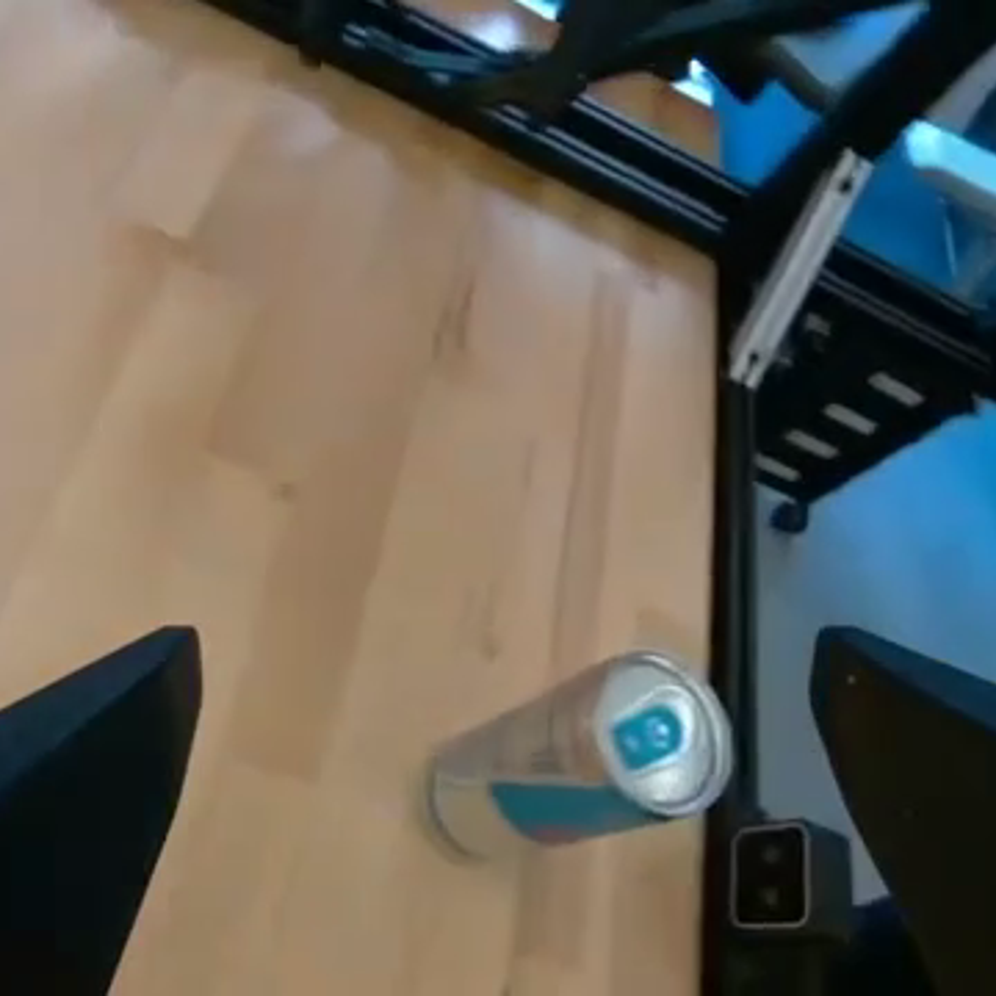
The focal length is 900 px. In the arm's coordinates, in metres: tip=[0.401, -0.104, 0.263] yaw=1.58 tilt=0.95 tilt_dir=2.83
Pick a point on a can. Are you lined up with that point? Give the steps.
Can: pixel (596, 762)
Where the gripper would land if lowered straight down: (147, 910)
Offset right in the image ≈ 0.107 m
Offset up in the image ≈ 0.033 m
Image right, in the arm's axes = (cos(yaw), sin(yaw)) = (cos(1.58), sin(1.58)) = (-0.009, 1.000)
Image up, in the arm's axes = (-sin(yaw), cos(yaw)) = (-1.000, -0.009)
Move = offset right × image right + offset up × image up = 0.107 × (-0.009, 1.000) + 0.033 × (-1.000, -0.009) = (-0.034, 0.107) m
Target = tip + move = (0.401, -0.104) + (-0.034, 0.107) = (0.367, 0.003) m
Length of the move = √((-0.034)² + 0.107²) = 0.112 m
Lined up (within 0.02 m)? 0.112 ≥ 0.02, so no
